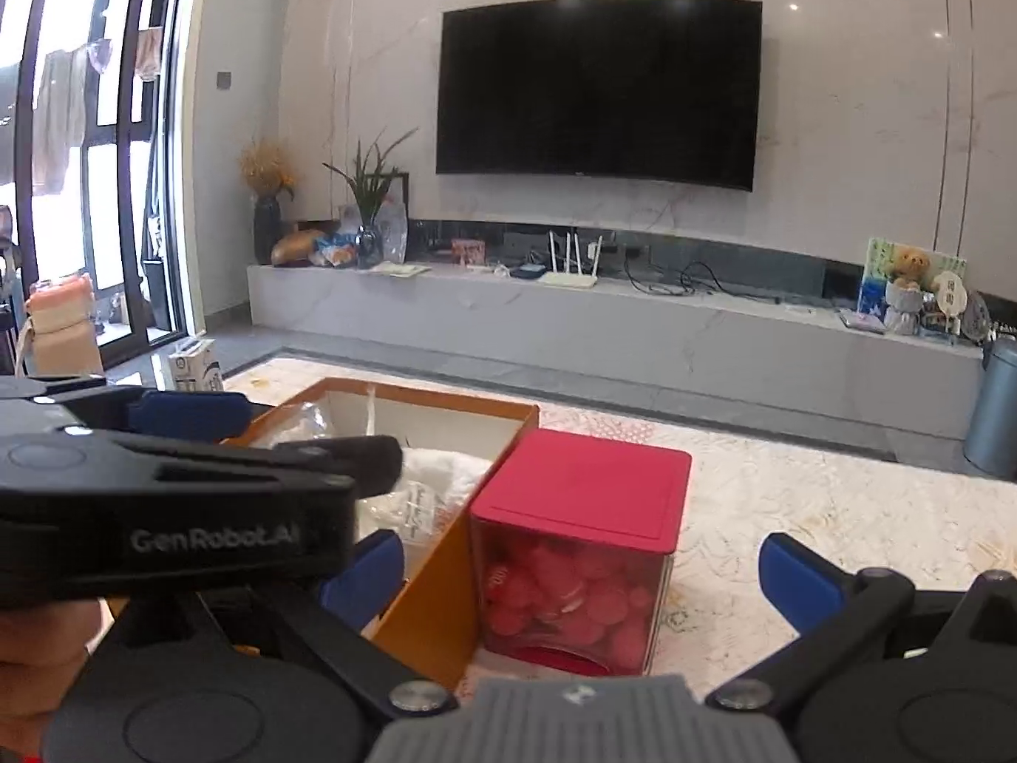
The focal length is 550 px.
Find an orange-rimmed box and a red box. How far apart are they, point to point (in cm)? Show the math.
Orange-rimmed box: at (429, 628), depth: about 27.4 cm
Red box: at (576, 525), depth: about 30.1 cm
Offset in the image plane: about 9.7 cm
Depth offset = 30.1 - 27.4 = 2.7 cm
Distance = sqrt(offset in the image plane^2 + depth offset^2) = sqrt(9.7^2 + 2.7^2) = 10.1 cm
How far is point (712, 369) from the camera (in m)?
1.803
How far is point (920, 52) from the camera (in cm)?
137.0
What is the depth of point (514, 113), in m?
1.813
